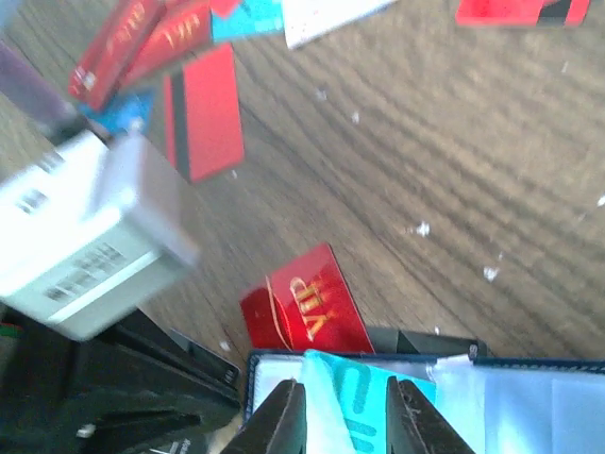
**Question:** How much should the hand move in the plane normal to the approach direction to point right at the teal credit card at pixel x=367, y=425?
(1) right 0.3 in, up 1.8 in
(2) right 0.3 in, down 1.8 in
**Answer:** 2

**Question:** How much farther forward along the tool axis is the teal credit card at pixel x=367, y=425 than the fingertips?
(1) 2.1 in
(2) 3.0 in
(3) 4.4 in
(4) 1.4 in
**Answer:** 4

